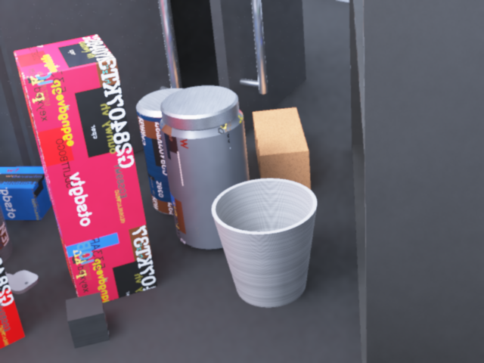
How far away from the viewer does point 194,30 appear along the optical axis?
1127mm

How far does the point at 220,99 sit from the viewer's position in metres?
0.681

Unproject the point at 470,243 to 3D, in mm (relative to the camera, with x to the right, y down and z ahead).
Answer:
(103, 28, 334)

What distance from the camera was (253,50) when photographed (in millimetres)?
927

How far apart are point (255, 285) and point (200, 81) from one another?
50.8 cm

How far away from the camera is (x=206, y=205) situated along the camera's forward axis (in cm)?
69.4

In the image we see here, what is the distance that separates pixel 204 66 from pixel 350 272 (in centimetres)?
54.3

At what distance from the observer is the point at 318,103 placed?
1.008 m

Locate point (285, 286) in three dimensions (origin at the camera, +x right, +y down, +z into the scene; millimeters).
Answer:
(37, 89, 631)

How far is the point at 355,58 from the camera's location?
2.715ft

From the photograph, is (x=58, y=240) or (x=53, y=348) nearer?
(x=53, y=348)

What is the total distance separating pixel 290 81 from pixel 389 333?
70.3 cm

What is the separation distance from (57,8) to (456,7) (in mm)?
592

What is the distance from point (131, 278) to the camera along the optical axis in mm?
669

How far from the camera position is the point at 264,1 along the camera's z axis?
92.9 cm

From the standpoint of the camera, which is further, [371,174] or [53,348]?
[53,348]

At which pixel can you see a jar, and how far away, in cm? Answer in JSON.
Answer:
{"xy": [202, 157], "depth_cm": 66.9}

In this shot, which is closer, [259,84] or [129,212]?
[129,212]
